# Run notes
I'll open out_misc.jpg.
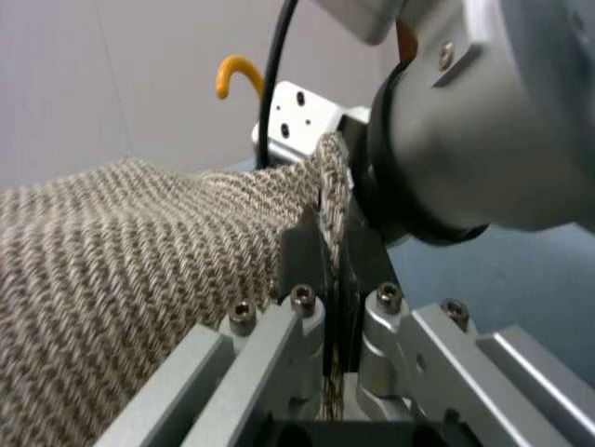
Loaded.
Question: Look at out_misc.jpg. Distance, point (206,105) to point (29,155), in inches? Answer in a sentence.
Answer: The distance from point (206,105) to point (29,155) is 14.7 in.

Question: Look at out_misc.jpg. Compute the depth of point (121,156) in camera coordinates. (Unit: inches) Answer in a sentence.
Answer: Measured from the camera, point (121,156) is 27.1 in away.

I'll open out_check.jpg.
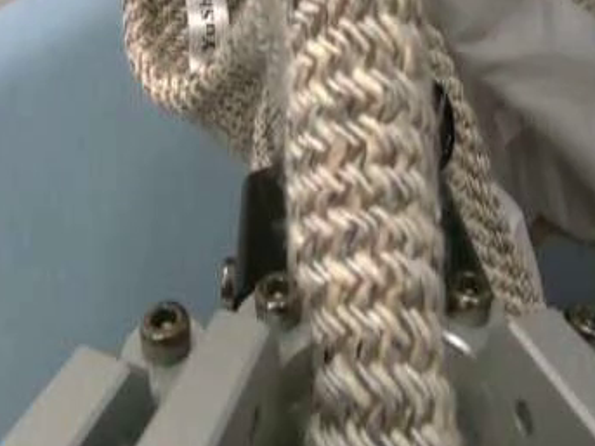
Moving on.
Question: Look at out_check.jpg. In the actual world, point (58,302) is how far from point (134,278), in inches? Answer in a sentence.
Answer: The distance from point (58,302) to point (134,278) is 3.5 in.

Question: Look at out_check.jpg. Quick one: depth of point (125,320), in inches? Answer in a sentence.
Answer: Looking through the camera, point (125,320) is about 25.3 in away.

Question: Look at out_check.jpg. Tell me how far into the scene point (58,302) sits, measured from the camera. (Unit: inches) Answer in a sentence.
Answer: The range from the camera to point (58,302) is 23.0 in.

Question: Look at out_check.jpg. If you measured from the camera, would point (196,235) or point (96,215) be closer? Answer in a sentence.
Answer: For point (196,235) versus point (96,215), closer to the camera is point (96,215).

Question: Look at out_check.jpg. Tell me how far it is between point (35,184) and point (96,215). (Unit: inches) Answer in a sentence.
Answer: Measured point to point, point (35,184) and point (96,215) are 2.8 in apart.

